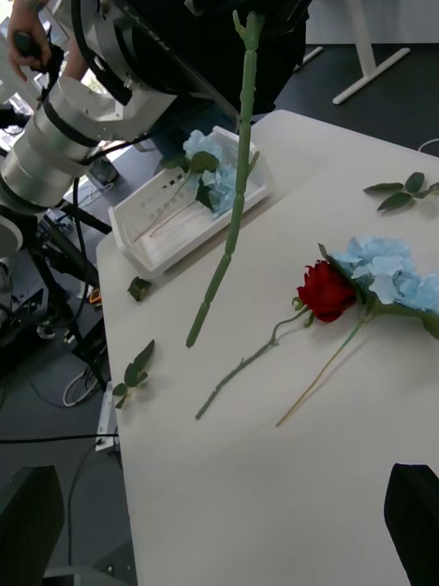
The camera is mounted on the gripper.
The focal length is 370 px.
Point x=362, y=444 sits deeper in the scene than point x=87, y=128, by 5.4 cm.
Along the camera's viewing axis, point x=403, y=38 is 239.9 cm out.
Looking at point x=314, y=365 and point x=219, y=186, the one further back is point x=219, y=186.
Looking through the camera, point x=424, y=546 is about 8.2 cm away.
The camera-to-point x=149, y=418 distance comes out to 59.5 cm.
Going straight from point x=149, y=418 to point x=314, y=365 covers 28.1 cm.
